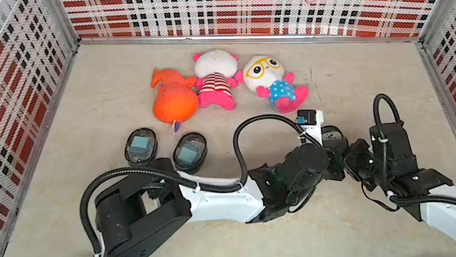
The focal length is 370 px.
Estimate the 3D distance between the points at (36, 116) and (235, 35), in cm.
65.8
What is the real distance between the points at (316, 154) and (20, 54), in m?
0.813
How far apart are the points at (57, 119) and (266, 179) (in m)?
0.693
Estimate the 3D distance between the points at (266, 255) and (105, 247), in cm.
44.5
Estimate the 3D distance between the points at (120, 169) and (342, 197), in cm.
61.4
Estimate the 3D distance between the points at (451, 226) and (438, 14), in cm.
80.8
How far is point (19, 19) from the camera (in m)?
0.988
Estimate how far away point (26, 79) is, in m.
1.015
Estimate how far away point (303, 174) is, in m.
0.629
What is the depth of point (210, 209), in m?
0.525
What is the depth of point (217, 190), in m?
0.547
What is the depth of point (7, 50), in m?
0.932
